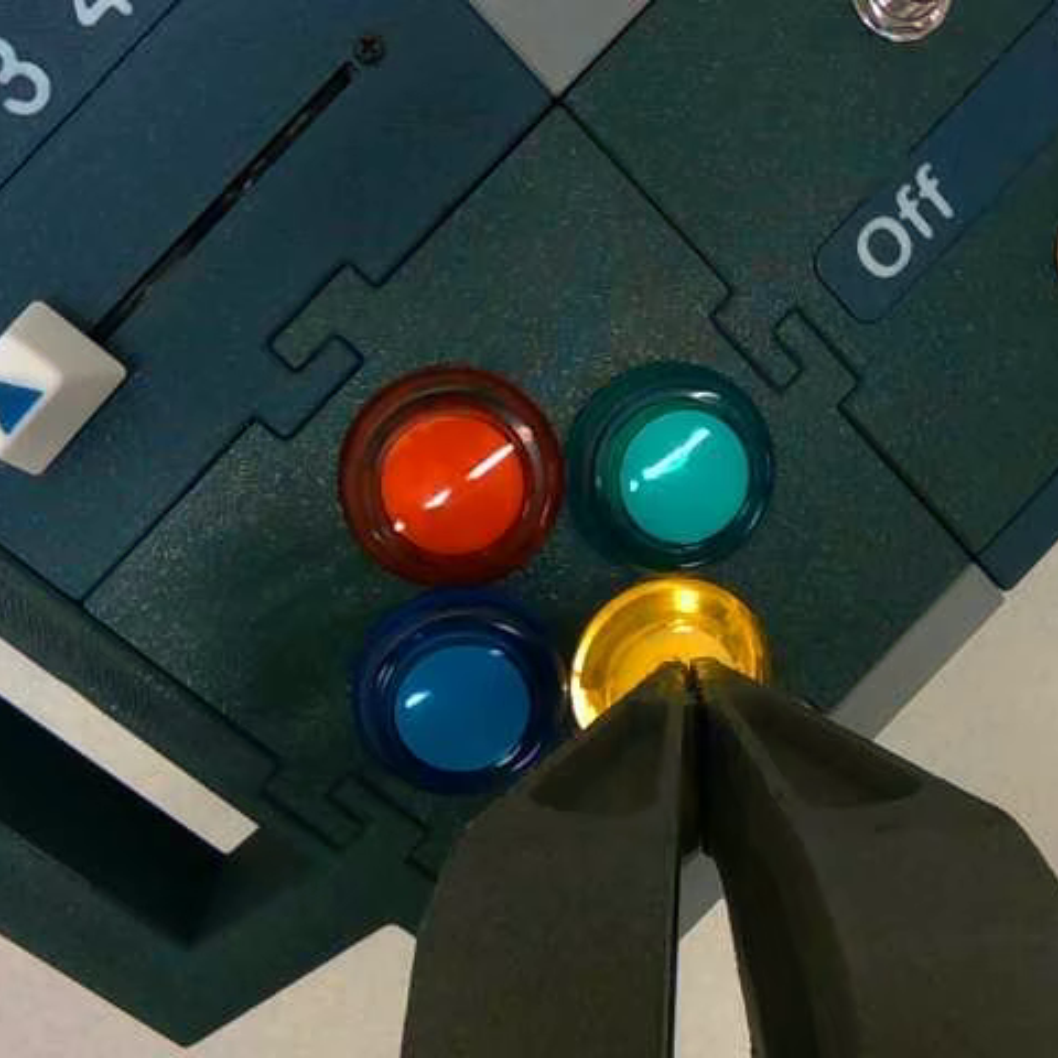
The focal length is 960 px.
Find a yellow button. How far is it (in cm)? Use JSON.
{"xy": [677, 618], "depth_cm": 14.9}
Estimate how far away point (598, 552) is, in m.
0.148
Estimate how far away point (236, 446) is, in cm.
13.5
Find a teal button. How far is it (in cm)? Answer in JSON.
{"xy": [684, 483], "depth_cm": 14.0}
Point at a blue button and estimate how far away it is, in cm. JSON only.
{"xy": [461, 695], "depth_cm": 14.0}
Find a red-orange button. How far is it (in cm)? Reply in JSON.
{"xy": [450, 457], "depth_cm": 13.3}
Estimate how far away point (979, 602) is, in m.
0.164
